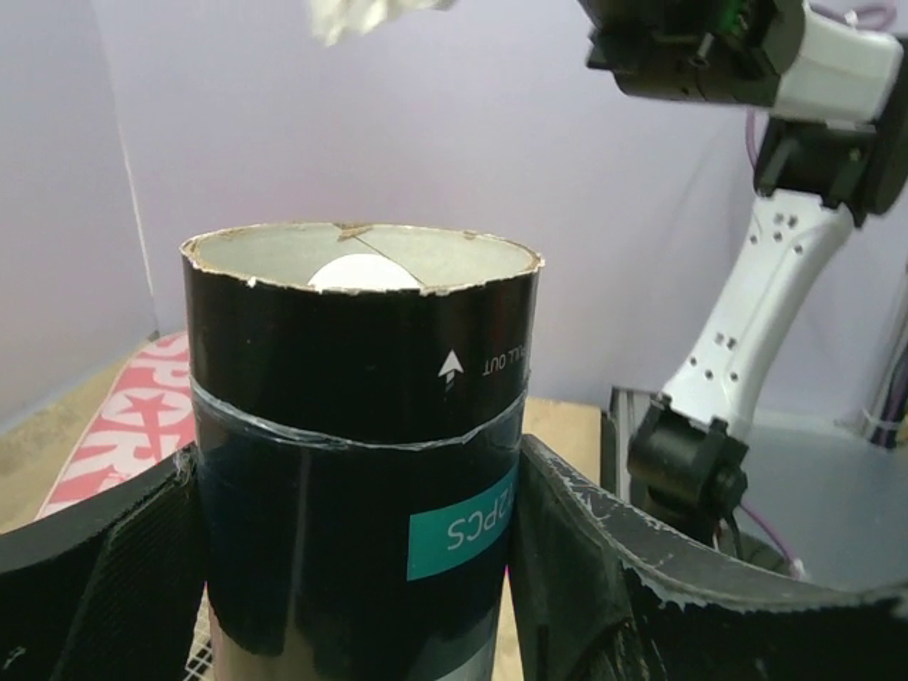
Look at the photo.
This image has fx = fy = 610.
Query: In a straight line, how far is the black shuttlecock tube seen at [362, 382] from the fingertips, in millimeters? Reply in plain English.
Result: Measured at the fingertips, my distance to the black shuttlecock tube seen at [362, 382] is 58 mm.
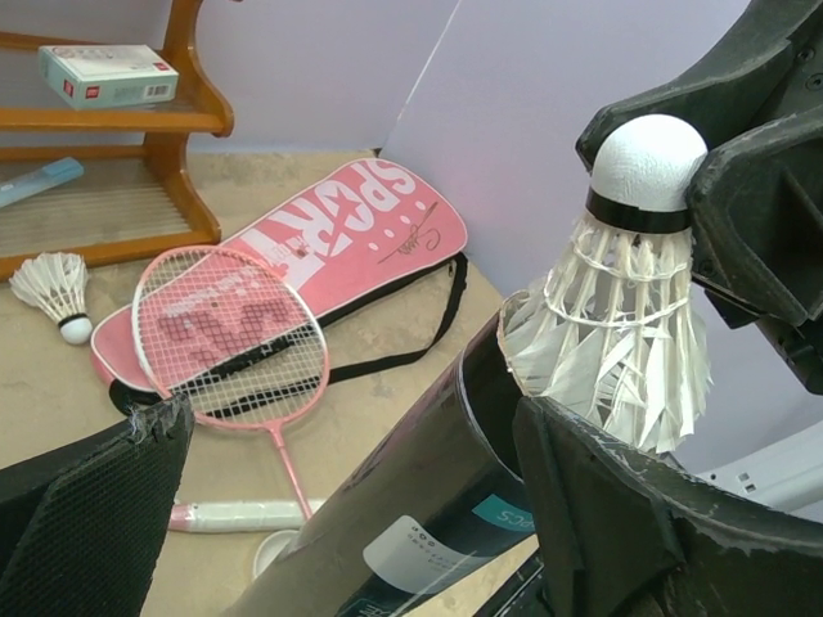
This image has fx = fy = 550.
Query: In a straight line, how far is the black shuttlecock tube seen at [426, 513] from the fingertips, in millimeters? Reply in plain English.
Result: Measured at the fingertips, my distance to the black shuttlecock tube seen at [426, 513] is 76 mm.
